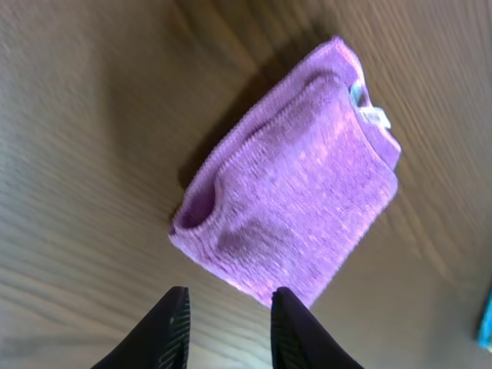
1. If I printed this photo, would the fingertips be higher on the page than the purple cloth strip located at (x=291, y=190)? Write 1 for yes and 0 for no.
0.
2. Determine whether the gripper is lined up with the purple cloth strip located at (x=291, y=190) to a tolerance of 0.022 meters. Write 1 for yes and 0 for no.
0
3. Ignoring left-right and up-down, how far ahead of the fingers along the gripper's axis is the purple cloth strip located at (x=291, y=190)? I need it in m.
0.129 meters.
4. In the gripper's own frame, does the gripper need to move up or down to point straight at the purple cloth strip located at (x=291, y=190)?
Down.
